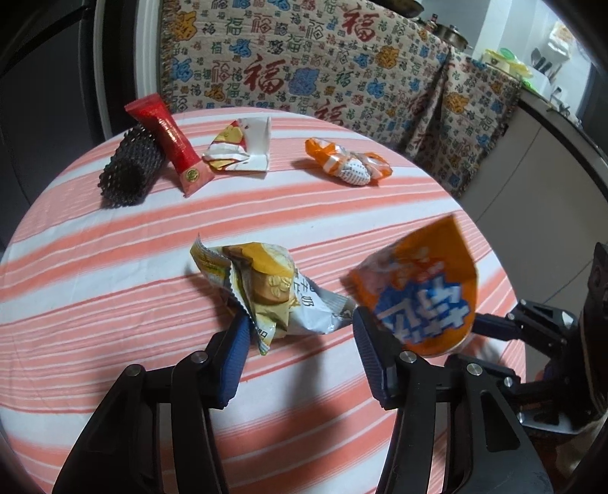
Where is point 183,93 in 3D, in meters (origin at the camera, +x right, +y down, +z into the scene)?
(-0.333, -0.441, 0.492)

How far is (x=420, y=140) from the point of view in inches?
32.22

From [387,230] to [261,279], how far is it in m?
0.171

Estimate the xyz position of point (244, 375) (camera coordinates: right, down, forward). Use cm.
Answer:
(-3.6, 7.7, 13.0)

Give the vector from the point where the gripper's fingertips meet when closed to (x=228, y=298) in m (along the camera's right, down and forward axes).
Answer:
(-0.045, -0.006, 0.009)

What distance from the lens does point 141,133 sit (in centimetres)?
18.0

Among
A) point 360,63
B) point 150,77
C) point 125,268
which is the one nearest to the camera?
point 125,268

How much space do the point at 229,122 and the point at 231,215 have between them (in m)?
0.215

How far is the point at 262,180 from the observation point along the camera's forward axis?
0.800 feet

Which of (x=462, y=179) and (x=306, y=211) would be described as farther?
(x=462, y=179)

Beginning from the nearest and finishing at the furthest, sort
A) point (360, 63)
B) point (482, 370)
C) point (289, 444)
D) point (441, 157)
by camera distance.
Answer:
point (482, 370)
point (289, 444)
point (360, 63)
point (441, 157)

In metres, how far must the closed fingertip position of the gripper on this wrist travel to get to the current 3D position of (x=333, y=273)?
0.067

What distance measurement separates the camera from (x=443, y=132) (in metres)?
0.712

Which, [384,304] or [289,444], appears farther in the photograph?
[384,304]

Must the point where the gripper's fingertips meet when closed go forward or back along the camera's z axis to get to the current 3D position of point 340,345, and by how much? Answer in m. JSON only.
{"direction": "forward", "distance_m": 0.024}

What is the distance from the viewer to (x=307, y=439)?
111 mm

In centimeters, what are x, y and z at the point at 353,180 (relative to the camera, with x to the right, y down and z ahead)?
(5.9, -8.2, 26.5)

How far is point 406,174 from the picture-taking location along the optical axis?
33.4 centimetres

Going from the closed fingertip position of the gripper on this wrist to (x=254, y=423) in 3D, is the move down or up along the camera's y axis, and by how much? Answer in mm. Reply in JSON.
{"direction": "down", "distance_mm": 68}

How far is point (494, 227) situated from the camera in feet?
2.143

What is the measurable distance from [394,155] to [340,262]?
278 millimetres

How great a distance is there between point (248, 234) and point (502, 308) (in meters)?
0.309

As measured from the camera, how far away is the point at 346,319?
125 mm

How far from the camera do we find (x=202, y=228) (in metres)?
0.189

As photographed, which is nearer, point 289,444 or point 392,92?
point 289,444

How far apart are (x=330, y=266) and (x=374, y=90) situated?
76.8cm

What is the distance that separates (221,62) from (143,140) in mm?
492
